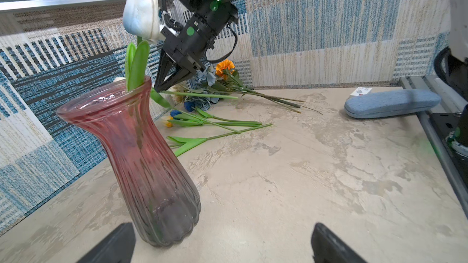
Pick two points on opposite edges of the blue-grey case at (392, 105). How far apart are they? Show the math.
True size ~ 5.3 cm
Endpoints: (391, 90), (394, 116)
Size in pixels = sqrt((394 - 391)**2 + (116 - 90)**2) = 26 px
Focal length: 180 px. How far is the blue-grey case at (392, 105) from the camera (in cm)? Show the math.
Distance from the camera = focal length * true size / size in pixels = 180 * 5.3 / 26 = 36.7 cm
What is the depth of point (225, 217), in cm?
29.1
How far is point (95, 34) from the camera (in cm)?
53.7
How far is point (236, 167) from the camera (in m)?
0.378
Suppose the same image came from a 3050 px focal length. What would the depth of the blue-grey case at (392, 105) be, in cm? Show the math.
Distance from the camera = focal length * true size / size in pixels = 3050 * 5.3 / 26 = 621.7 cm
